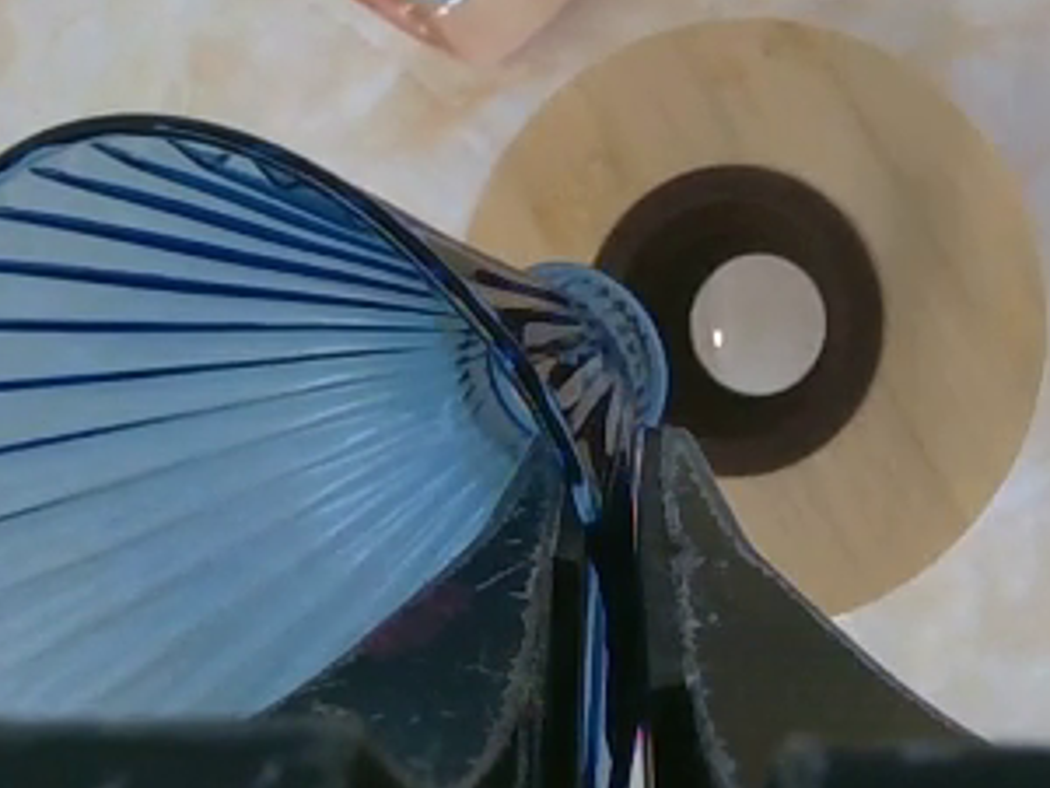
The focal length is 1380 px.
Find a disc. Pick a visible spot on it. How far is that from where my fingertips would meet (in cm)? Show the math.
Where the fingertips would meet: pixel (623, 453), depth ≈ 14.9 cm
Disc: pixel (708, 148), depth ≈ 27.3 cm
Ahead = object depth − fingertip depth = 27.3 − 14.9 = 12.4 cm
Right of the fingertips ≈ 1.4 cm
Down from the fingertips ≈ -4.4 cm
Distance = √(ahead² + right² + down²) = √(12.4² + 1.4² + (-4.4)²) = 13.2 cm
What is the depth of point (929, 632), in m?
0.395
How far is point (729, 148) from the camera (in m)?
0.272
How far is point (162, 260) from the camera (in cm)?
16.0
